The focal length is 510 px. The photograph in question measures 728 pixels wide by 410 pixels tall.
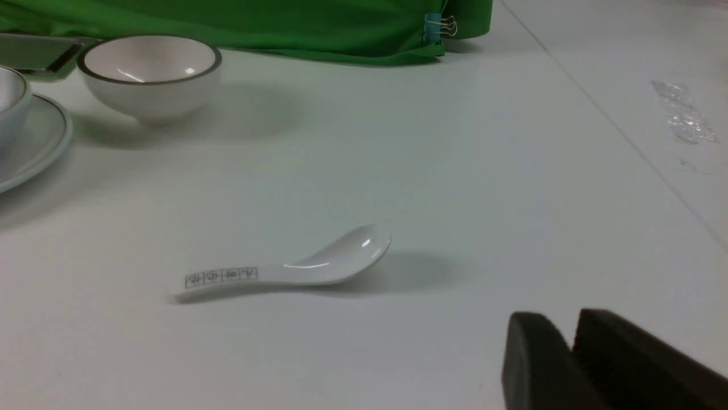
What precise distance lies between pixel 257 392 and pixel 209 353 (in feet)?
0.118

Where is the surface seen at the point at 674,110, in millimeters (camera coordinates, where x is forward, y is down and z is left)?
(609, -122, -352)

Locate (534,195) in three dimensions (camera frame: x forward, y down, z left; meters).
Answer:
(0.430, -0.016, -0.133)

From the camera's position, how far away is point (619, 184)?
1.502 ft

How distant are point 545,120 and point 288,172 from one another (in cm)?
29.2

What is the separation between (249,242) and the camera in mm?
345

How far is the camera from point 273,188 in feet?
1.306

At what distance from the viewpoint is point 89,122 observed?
1.466 ft

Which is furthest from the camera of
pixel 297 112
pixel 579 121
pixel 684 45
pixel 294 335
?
pixel 684 45

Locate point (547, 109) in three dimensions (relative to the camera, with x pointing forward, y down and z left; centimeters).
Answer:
(57.5, -11.6, -19.2)

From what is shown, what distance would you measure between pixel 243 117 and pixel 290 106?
0.052 meters

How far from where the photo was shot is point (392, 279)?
0.331 m

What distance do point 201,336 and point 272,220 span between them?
10.8 centimetres

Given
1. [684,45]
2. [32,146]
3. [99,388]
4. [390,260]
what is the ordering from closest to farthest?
[99,388] < [390,260] < [32,146] < [684,45]

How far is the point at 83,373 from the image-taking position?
256 millimetres

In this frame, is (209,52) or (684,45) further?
(684,45)

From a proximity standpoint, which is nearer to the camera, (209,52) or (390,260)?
(390,260)

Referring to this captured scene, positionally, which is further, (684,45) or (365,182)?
(684,45)

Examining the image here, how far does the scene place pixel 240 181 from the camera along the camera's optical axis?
0.401 m

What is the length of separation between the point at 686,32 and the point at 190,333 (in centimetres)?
97.2

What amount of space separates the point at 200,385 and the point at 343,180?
205 mm

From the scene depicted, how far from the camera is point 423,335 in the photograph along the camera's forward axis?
297 mm

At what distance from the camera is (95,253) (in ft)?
1.059
